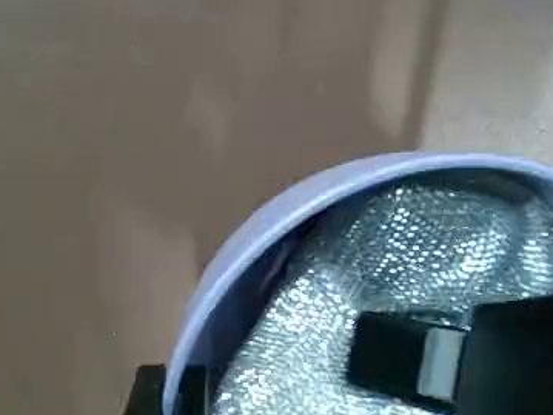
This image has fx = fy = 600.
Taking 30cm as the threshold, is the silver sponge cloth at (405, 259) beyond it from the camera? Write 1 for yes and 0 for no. 0
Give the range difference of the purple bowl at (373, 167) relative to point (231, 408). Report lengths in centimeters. -3.1
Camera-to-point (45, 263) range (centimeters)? 18.3
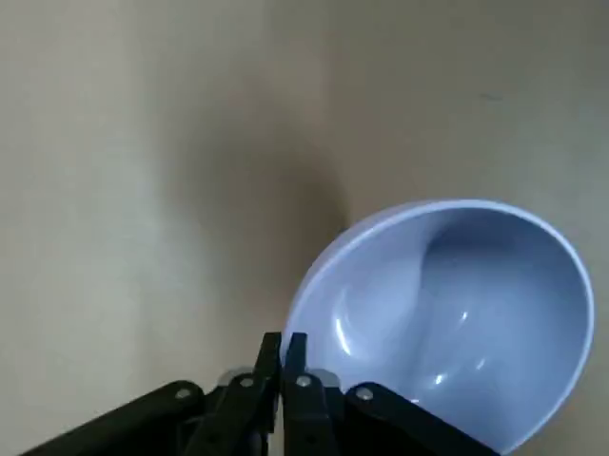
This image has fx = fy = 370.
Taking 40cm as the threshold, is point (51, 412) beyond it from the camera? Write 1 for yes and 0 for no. 0
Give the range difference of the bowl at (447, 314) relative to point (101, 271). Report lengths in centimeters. -5.9
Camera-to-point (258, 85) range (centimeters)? 22.1
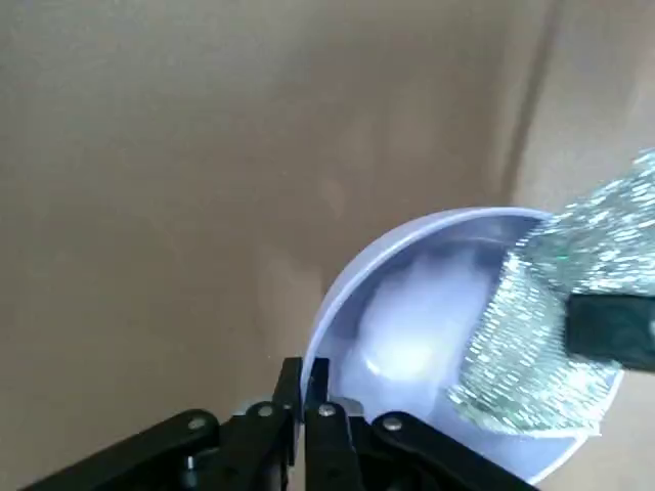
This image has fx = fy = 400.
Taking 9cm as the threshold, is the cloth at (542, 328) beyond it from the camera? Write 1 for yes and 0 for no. 1
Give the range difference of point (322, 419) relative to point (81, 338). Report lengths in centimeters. -8.3
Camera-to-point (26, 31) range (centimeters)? 14.9
